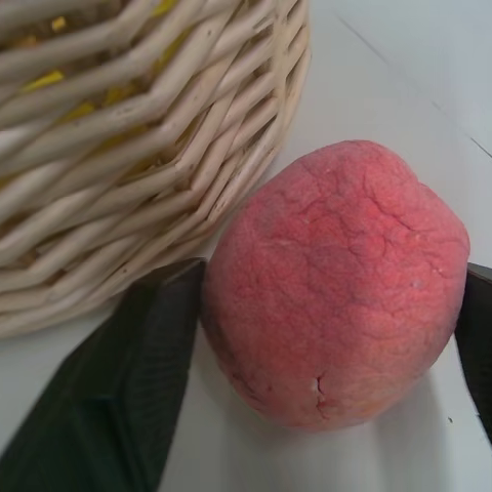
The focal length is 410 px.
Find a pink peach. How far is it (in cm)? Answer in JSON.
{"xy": [337, 282], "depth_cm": 7.4}
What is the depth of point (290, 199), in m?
0.081
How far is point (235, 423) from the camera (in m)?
0.100
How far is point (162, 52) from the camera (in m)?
0.068
